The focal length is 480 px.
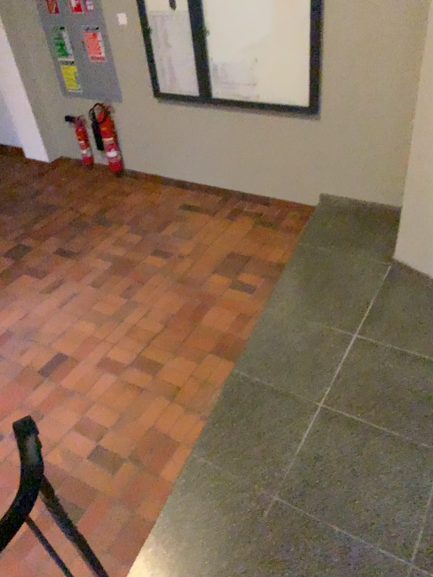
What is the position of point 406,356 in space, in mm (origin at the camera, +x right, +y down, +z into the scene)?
(1039, 403, 2629)

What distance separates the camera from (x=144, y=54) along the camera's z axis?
13.4 ft

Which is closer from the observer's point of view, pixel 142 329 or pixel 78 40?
pixel 142 329

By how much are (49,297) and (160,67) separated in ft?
7.00

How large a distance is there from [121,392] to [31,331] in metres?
0.93

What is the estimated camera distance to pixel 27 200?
491 cm

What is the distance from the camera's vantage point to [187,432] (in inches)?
102

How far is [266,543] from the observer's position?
194 centimetres

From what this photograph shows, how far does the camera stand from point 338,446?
2264mm

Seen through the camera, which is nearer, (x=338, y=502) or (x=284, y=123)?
(x=338, y=502)

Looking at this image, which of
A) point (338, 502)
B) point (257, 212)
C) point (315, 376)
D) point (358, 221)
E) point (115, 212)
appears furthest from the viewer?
point (115, 212)

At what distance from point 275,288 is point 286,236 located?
881 millimetres

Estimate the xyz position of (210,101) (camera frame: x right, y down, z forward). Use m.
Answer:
(-0.05, -1.50, 4.00)

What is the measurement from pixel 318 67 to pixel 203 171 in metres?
1.47

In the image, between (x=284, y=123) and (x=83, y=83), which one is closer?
(x=284, y=123)

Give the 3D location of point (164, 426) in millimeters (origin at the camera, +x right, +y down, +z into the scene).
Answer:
(-278, 786, 2635)

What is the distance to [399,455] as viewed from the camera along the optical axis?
2.19m

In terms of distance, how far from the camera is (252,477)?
218 cm

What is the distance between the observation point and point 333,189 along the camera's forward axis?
391cm

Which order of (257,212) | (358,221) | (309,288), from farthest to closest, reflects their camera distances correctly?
(257,212), (358,221), (309,288)

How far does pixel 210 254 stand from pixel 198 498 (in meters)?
2.07

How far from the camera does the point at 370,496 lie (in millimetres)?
2066

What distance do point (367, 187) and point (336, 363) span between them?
5.60ft
